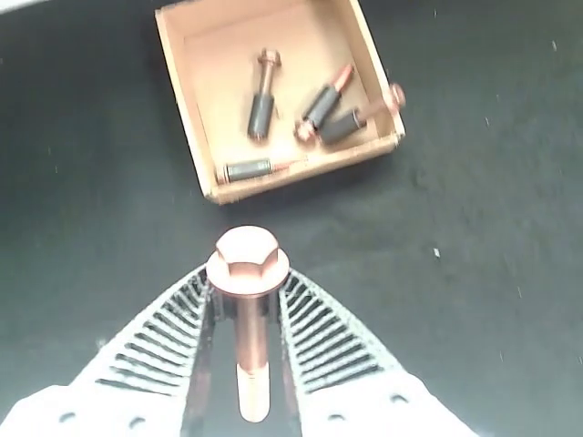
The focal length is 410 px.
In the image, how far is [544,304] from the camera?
1.033 feet

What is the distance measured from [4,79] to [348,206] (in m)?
0.34

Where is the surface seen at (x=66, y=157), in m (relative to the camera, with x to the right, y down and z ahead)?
(-0.194, -0.053, 0.359)

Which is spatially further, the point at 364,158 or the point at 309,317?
the point at 364,158

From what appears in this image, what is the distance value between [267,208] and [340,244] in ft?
0.22

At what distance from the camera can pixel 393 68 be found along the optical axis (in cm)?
36.0

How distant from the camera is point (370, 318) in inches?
12.58

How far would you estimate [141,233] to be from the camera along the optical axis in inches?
13.44

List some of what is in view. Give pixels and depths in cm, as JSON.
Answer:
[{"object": "copper bolt", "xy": [247, 314], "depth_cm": 11.4}, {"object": "cardboard box", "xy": [187, 101], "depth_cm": 33.6}]

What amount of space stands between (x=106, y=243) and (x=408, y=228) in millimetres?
248

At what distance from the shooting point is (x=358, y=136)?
0.35 meters

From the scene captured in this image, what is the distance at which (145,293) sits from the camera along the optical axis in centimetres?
33.1

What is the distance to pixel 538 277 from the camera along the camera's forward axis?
319 millimetres

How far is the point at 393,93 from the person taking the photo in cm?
31.8

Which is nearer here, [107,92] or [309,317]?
[309,317]

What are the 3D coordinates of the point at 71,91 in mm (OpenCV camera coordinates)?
(-197, -114, 372)

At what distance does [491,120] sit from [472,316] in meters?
0.16
